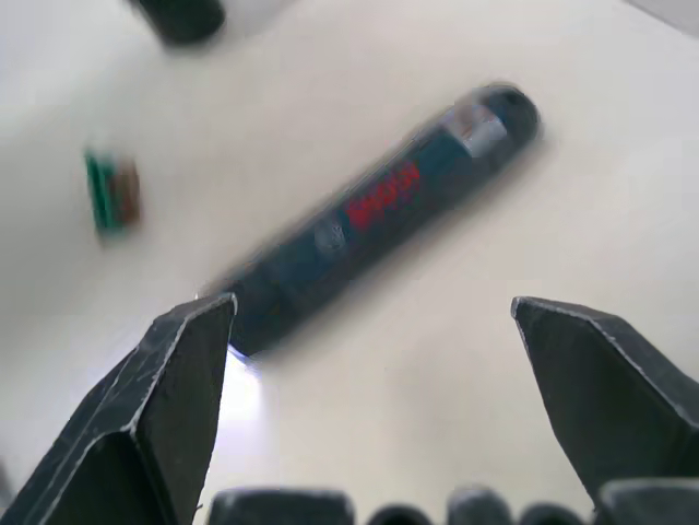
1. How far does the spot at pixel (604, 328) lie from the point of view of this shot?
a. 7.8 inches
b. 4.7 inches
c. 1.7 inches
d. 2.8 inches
d
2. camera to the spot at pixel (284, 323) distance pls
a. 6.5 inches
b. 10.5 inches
a
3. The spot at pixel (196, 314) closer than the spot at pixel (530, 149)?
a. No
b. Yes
b
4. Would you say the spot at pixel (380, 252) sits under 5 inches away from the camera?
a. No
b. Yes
a
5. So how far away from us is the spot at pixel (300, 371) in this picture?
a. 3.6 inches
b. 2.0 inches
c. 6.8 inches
c
